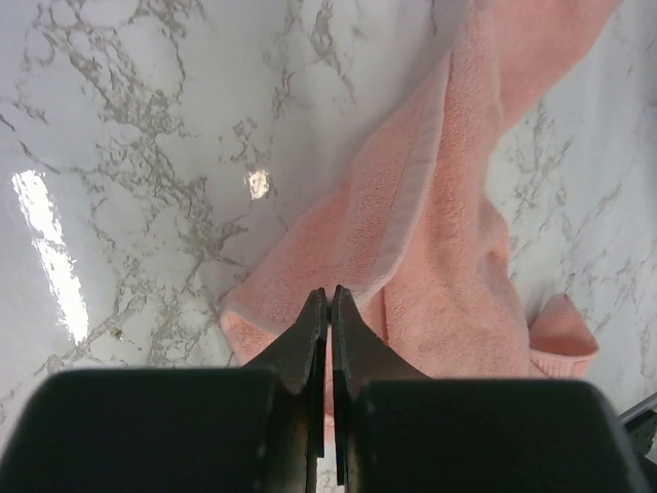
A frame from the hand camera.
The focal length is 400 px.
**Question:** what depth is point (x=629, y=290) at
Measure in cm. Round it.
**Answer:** Point (x=629, y=290) sits about 43 centimeters away.

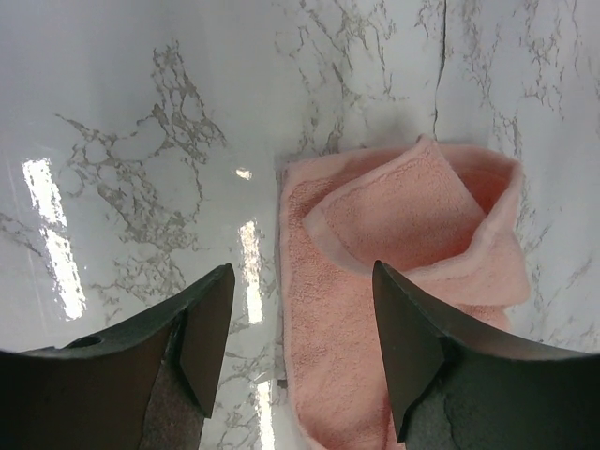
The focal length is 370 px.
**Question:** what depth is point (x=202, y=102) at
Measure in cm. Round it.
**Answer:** Point (x=202, y=102) sits about 17 centimeters away.

